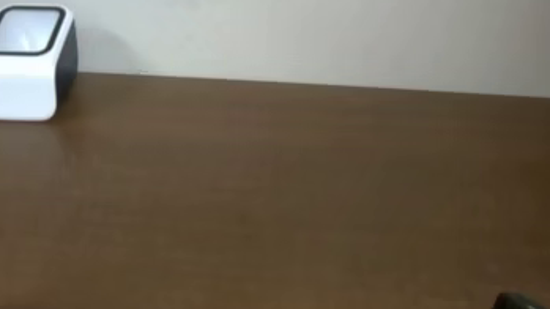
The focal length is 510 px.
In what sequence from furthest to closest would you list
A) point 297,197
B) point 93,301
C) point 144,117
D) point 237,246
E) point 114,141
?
point 144,117, point 114,141, point 297,197, point 237,246, point 93,301

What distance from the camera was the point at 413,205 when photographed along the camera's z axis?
437 mm

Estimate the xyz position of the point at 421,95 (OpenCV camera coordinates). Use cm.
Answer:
(17.4, -7.2, 63.2)

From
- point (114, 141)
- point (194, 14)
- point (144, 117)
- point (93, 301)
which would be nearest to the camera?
point (93, 301)

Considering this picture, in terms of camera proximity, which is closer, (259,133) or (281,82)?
(259,133)

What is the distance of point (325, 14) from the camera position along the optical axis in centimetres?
60.0

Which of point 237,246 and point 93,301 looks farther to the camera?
point 237,246

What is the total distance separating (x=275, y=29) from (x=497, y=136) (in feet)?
0.883

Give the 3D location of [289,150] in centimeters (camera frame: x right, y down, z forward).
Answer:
(1.2, -0.4, 49.7)

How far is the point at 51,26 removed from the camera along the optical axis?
1.740 ft

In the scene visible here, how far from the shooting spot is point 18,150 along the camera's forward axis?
46.0 cm

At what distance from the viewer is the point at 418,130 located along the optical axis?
55.3cm

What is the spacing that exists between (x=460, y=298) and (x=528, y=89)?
39.4 centimetres

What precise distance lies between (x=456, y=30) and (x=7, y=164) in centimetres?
50.7

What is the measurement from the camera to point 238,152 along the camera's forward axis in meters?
0.487

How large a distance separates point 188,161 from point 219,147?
4.0 centimetres

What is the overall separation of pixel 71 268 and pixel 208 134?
0.697 ft

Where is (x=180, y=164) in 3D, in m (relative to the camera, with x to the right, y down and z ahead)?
(-0.087, 0.009, 0.462)

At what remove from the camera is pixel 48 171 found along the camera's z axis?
0.436 meters

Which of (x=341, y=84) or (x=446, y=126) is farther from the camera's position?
(x=341, y=84)

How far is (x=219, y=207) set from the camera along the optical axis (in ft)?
1.349

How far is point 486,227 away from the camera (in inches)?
16.55

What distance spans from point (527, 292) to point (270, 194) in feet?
0.639
